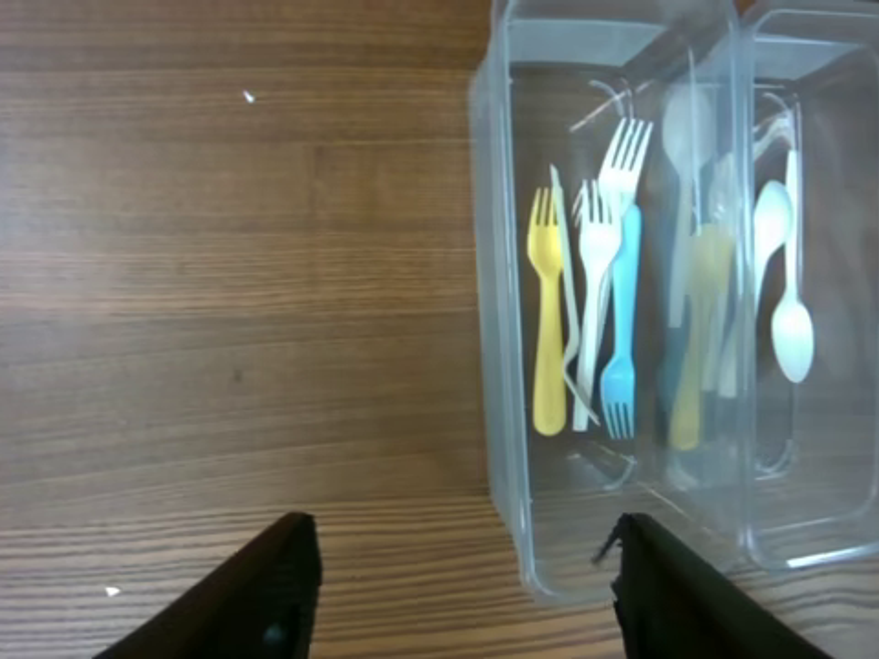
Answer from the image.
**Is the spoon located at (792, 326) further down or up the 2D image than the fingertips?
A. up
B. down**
A

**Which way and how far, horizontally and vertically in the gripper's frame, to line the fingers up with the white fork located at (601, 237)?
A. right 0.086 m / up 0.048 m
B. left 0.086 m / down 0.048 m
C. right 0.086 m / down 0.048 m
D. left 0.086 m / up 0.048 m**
C

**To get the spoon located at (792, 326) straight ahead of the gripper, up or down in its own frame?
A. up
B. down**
B

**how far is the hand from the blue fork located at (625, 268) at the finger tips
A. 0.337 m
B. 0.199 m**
A

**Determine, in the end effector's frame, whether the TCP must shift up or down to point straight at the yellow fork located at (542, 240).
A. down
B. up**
A

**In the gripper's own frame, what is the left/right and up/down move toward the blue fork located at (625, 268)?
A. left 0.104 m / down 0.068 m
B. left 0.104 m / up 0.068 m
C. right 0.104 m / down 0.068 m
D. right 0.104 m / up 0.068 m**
C

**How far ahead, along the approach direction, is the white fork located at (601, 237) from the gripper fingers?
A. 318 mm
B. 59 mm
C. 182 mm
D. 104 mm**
A

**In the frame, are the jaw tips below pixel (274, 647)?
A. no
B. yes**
A

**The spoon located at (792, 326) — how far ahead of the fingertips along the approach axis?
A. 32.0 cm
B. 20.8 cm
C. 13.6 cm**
A

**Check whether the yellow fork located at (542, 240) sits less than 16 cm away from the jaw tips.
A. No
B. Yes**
A

